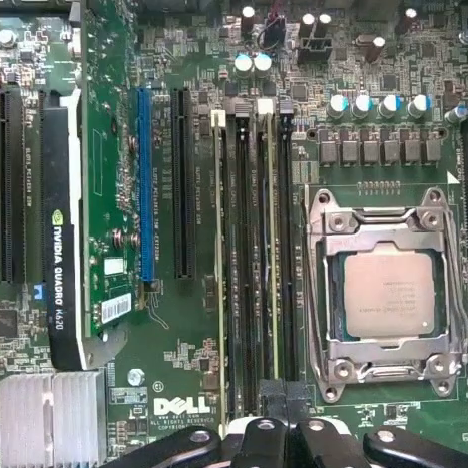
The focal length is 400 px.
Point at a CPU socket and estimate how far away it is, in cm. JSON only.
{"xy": [387, 315], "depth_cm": 18.8}
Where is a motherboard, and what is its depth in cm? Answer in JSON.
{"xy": [252, 200], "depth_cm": 19.1}
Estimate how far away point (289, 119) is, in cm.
18.0
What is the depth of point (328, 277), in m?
0.190
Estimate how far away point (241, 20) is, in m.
0.190
